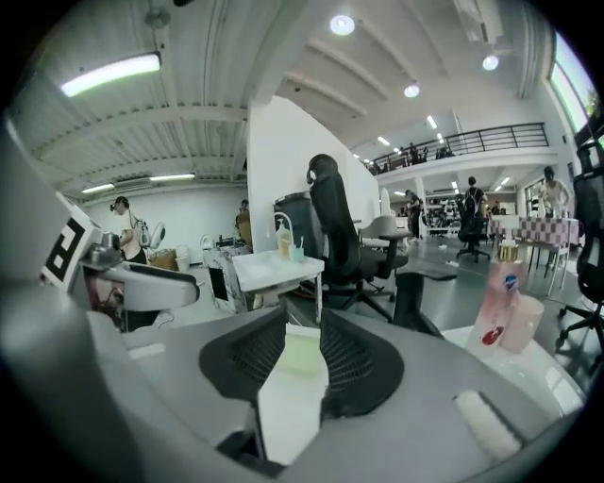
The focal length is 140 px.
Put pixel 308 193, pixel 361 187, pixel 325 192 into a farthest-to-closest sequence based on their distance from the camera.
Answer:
pixel 361 187
pixel 308 193
pixel 325 192

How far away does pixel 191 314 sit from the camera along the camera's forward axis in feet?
4.819

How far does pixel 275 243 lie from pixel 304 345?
1.383 meters

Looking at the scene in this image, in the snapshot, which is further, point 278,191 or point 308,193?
point 278,191

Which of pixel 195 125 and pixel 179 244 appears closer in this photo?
pixel 195 125

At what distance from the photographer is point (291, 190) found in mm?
1823

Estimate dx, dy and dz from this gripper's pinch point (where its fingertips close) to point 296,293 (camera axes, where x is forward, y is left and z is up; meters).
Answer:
(1.285, 0.072, -0.514)

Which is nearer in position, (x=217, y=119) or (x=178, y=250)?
(x=217, y=119)

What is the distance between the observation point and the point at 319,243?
1.291 meters

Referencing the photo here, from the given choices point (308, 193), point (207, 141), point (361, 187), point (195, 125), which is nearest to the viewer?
point (308, 193)

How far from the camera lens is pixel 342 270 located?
2.760 ft

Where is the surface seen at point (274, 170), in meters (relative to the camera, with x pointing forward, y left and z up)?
(1.614, 0.370, 0.828)

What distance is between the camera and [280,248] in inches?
40.78

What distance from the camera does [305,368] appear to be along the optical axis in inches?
7.85

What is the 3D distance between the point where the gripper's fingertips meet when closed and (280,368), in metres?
0.206

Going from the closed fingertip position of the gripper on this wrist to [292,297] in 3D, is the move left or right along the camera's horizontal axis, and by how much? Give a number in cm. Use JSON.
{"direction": "left", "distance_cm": 11.8}

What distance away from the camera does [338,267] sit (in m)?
0.864

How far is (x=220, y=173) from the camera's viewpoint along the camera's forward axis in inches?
140.20

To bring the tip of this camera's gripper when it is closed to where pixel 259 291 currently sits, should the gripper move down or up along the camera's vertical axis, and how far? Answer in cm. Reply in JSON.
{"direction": "down", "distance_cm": 20.2}

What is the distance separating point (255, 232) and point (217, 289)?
0.917m

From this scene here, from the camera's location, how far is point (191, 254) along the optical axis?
12.132 feet

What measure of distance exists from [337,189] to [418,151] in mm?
6599

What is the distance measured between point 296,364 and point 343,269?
2.208ft

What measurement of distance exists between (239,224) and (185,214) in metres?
2.779

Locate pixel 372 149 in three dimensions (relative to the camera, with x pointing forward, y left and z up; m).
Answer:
(5.970, -3.339, 4.387)

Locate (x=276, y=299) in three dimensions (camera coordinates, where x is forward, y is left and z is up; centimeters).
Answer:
(151.9, 32.3, -69.4)

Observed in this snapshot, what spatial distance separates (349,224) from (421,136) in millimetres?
7101
